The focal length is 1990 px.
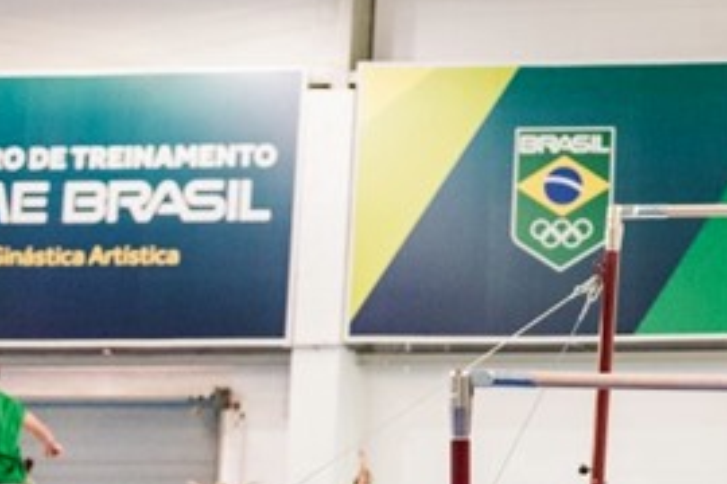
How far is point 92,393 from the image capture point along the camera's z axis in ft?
76.7

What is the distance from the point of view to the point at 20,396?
77.4ft

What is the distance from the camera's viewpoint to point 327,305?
22528mm

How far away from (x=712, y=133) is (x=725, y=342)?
2.31 metres

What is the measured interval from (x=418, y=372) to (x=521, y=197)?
95.7 inches

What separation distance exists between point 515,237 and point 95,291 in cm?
487

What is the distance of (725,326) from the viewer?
840 inches

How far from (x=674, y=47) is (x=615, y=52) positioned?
69cm

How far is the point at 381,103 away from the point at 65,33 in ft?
14.3

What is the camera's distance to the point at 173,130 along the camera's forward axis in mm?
22955

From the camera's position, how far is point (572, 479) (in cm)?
2225

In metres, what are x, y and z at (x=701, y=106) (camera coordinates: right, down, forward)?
(3.73, -1.50, 21.79)

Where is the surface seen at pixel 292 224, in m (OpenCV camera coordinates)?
(-0.80, -0.20, 22.64)

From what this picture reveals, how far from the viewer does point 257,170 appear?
74.7 feet

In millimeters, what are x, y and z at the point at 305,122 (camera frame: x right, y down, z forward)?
(-664, -1378, 22945)

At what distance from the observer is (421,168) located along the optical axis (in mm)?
22445

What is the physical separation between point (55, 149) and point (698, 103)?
7.42 m

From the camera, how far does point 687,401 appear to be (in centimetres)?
2178
